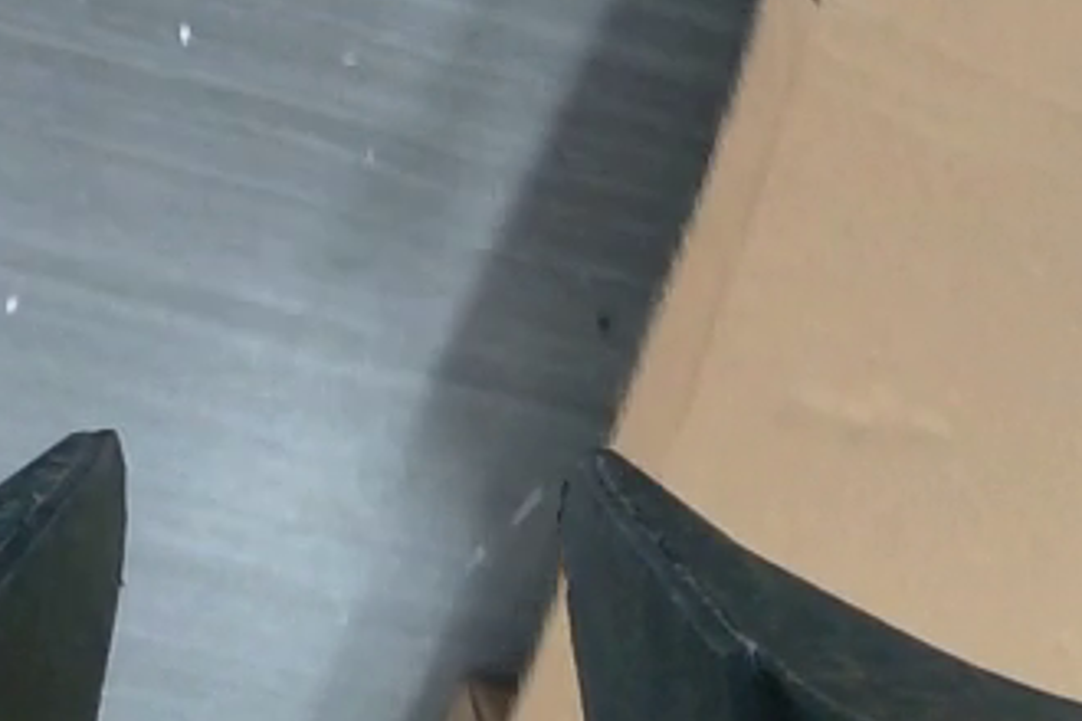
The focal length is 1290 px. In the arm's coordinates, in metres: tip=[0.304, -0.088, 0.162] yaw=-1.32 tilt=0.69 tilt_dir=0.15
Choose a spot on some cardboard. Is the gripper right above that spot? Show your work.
Cardboard: pixel (1021, 352)
Spot straight below the gripper: (282, 255)
Error right in the picture ≈ 0.164 m
Error up in the picture ≈ -0.017 m
Picture right, in the arm's axes = (cos(yaw), sin(yaw)) = (cos(-1.32), sin(-1.32)) = (0.248, -0.969)
Picture up, in the arm's axes = (-sin(yaw), cos(yaw)) = (0.969, 0.248)
Move = error right × picture right + error up × picture up = 0.164 × (0.248, -0.969) + (-0.017) × (0.969, 0.248) = (0.024, -0.163) m
Target = tip + move = (0.304, -0.088) + (0.024, -0.163) = (0.328, -0.251) m
Length of the move = √(0.024² + (-0.163)²) = 0.165 m
Lined up (within 0.02 m)? 0.165 ≥ 0.02, so no
